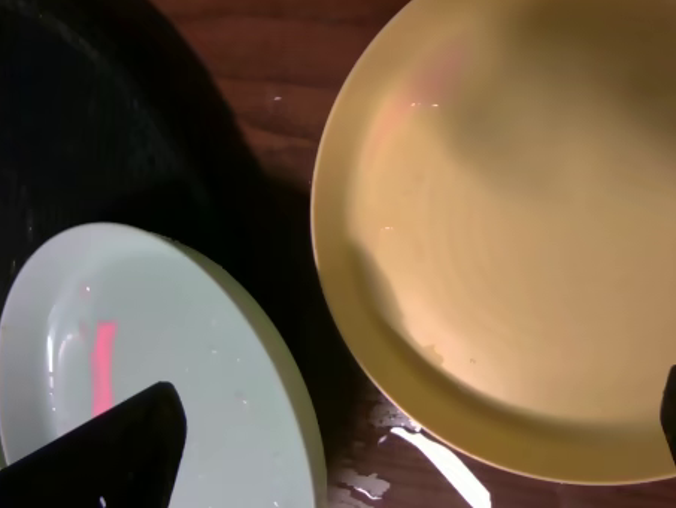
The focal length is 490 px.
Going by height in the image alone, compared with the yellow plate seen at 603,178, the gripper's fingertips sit lower.
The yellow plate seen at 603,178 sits 0.118 metres from the gripper's fingertips.
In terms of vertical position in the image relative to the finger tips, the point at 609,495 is further down.
